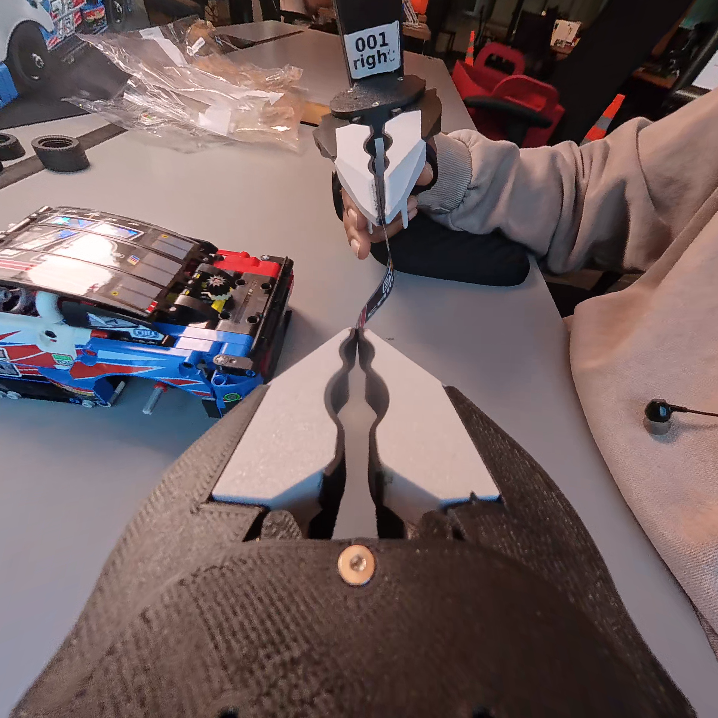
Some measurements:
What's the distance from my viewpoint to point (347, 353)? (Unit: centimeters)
Point (347, 353) sits about 12 cm away.
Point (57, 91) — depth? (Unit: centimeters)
The depth is 41 cm.
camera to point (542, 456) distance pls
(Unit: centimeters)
Depth: 21 cm.
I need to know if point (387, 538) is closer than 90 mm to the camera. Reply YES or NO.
NO
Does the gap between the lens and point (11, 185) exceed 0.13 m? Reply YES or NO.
YES
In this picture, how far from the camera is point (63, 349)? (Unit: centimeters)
16 cm or so.
